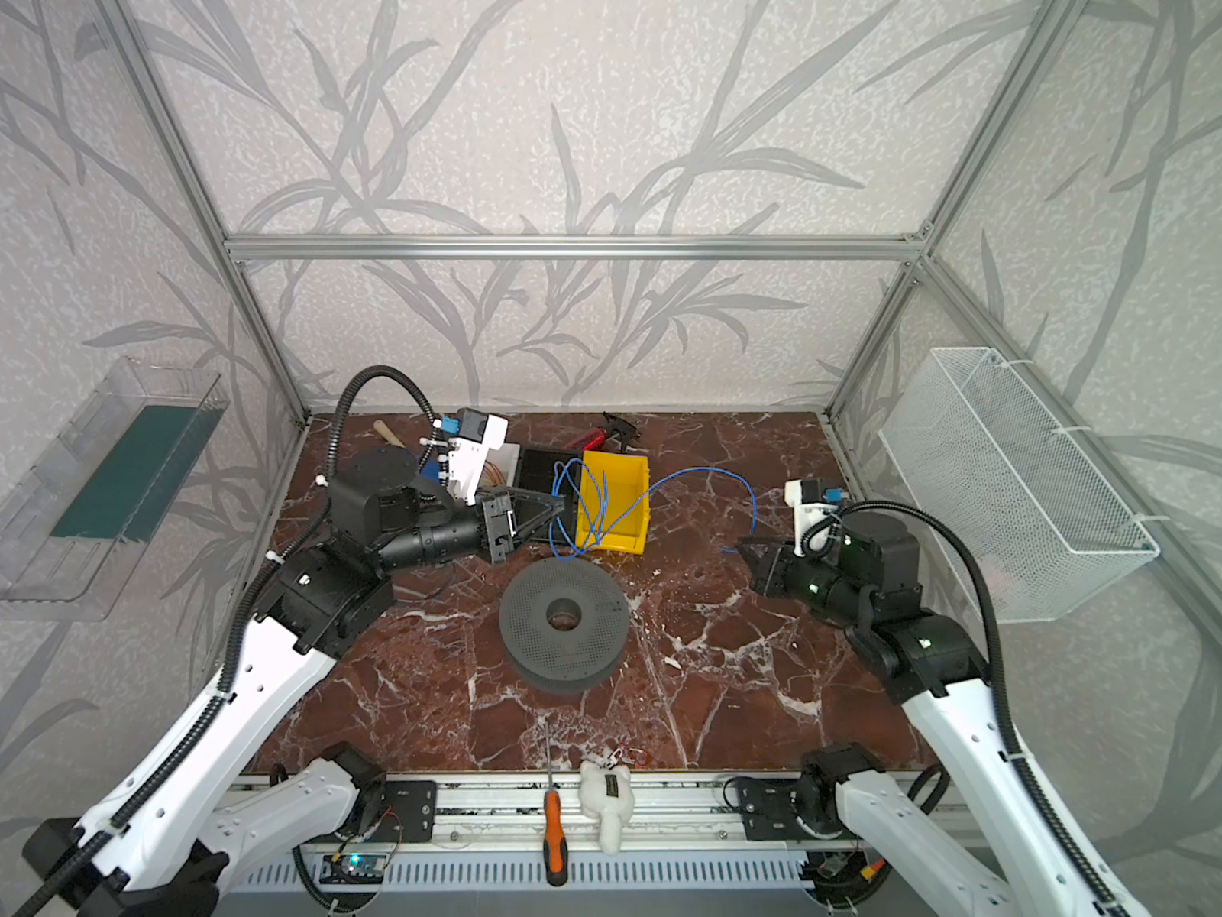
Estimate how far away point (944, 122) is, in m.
0.839
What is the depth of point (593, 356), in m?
1.176
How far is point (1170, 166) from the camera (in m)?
0.617
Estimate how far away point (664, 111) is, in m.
0.828
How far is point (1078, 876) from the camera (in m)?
0.398
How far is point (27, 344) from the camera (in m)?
0.622
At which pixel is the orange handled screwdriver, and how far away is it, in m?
(555, 850), 0.698 m
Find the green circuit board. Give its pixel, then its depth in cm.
(343, 869), 72.1 cm
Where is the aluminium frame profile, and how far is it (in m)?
(240, 249), 0.957 m
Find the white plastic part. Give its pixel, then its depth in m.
(606, 792), 0.736 m
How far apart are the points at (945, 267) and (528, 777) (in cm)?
104.8
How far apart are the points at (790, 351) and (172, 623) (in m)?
1.223
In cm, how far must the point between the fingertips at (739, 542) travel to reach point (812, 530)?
12.7
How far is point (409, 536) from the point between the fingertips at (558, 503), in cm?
16.4
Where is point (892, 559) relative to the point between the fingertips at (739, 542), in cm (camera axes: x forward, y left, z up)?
-22.2, -6.6, 1.6
